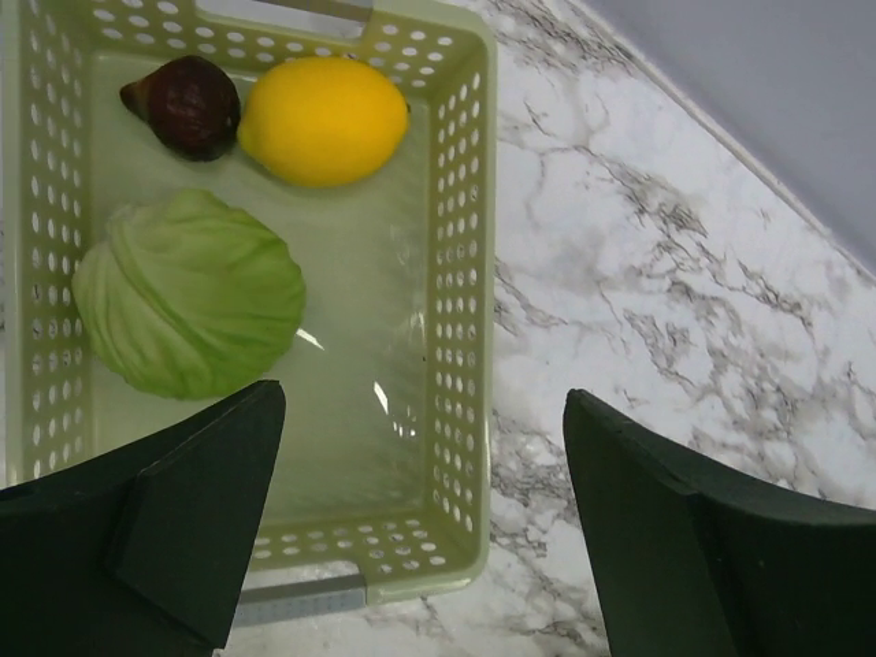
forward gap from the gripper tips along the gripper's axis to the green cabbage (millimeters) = 78
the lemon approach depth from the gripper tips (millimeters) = 175
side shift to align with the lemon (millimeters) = left by 52
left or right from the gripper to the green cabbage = left
